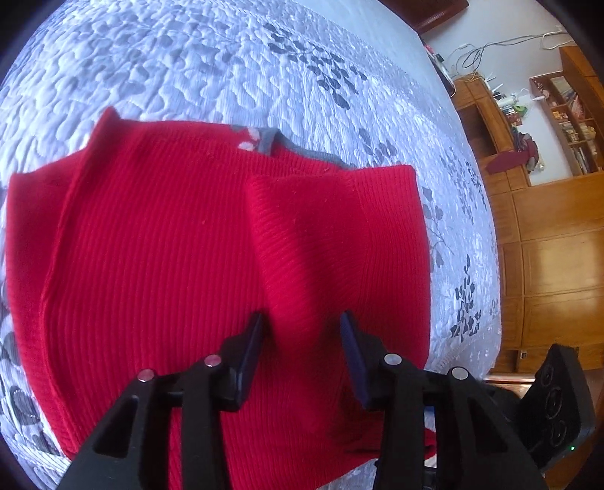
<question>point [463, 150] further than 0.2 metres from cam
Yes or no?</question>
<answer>Yes</answer>
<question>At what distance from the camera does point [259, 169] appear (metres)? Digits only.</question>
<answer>0.153</answer>
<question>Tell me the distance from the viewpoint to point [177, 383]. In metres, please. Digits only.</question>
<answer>0.067</answer>
